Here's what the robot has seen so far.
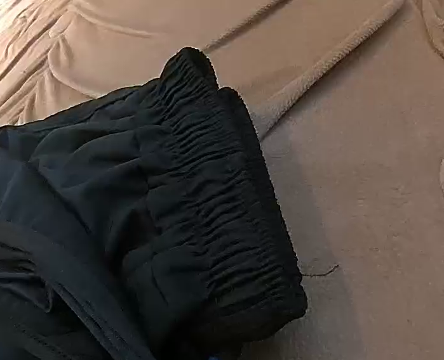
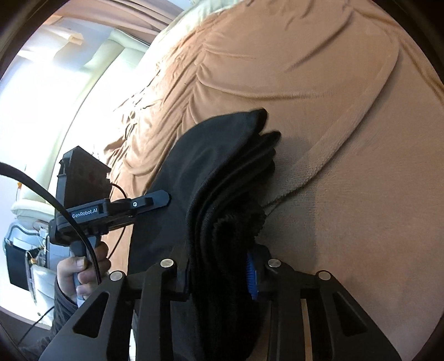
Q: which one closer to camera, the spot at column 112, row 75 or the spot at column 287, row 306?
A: the spot at column 287, row 306
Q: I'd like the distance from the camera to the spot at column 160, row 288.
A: approximately 6.3 centimeters
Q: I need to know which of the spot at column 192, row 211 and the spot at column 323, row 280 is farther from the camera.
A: the spot at column 192, row 211
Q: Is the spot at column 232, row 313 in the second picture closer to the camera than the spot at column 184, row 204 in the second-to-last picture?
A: yes
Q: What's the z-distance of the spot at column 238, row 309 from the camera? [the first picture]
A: approximately 12.2 centimeters
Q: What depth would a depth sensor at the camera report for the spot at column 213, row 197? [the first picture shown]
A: approximately 14.3 centimeters
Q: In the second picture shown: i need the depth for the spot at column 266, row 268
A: approximately 8.0 centimeters
